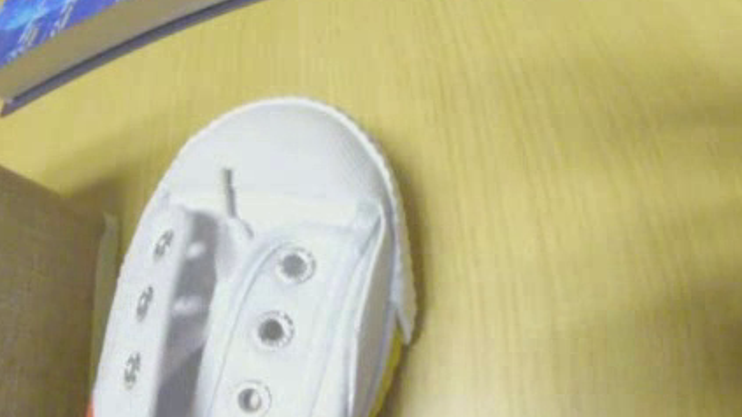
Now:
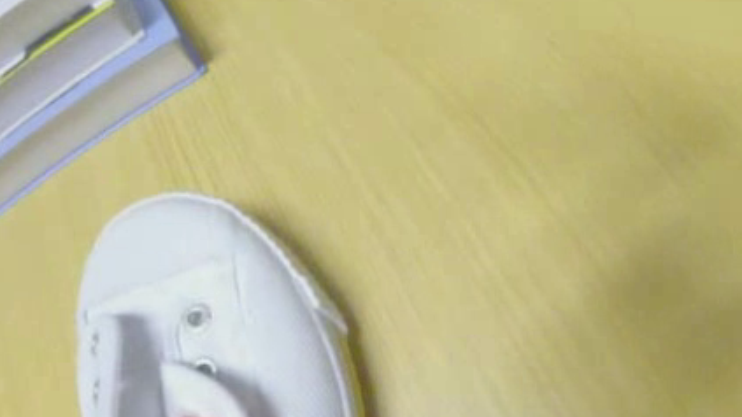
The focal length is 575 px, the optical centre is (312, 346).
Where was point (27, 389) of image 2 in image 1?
[569, 217]
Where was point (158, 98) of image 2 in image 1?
out of view
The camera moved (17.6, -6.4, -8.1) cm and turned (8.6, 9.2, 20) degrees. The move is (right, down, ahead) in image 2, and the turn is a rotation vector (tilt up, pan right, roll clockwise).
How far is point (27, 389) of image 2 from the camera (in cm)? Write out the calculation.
Match in image 1: (569, 217)
Lens distortion: too large to triangulate
Depth by eye ≈ 25.7 cm
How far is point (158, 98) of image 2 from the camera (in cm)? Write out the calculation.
Match in image 1: out of view, so can't triangulate
Depth by eye ≈ 27.4 cm
